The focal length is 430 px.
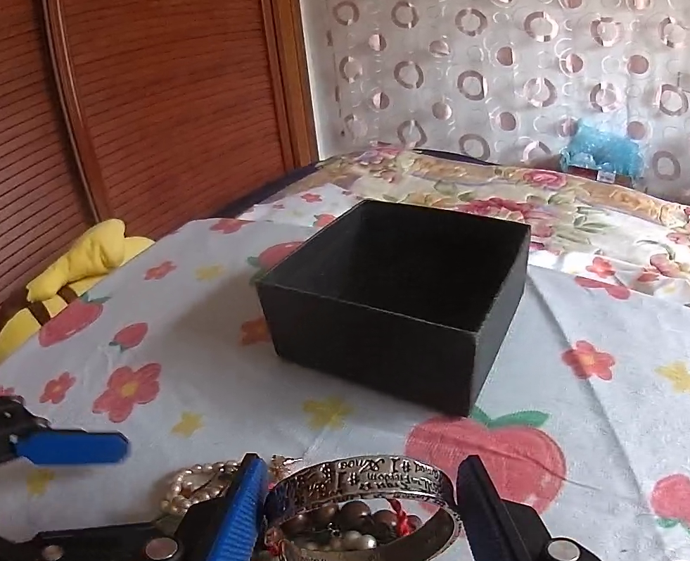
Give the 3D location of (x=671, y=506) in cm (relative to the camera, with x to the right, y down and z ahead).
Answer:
(15.5, 9.8, 14.0)

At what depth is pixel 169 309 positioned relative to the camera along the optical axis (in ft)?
1.120

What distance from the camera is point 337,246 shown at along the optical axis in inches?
11.92

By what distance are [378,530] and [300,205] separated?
39.24 inches

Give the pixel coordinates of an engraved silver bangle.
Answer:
(365, 517)

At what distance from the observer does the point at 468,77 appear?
1843 millimetres

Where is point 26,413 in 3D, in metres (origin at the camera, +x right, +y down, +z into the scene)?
(-0.165, 0.059, 0.171)

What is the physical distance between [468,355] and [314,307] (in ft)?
0.271

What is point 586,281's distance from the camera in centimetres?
30.4

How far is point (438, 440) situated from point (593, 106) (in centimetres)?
199.8

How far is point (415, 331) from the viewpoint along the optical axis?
0.195 meters

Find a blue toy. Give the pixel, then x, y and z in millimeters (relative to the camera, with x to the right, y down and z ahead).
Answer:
(604, 155), at (1127, -608, 1629)

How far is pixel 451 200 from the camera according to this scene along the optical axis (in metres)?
1.183

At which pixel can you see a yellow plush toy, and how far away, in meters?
[77, 285], 0.607 meters

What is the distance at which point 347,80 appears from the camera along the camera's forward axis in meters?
2.150

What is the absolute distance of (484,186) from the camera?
49.08 inches

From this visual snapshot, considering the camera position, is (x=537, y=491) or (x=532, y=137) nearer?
(x=537, y=491)

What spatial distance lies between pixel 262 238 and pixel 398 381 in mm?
257

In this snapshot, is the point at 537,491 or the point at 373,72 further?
the point at 373,72

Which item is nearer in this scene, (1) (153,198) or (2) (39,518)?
(2) (39,518)
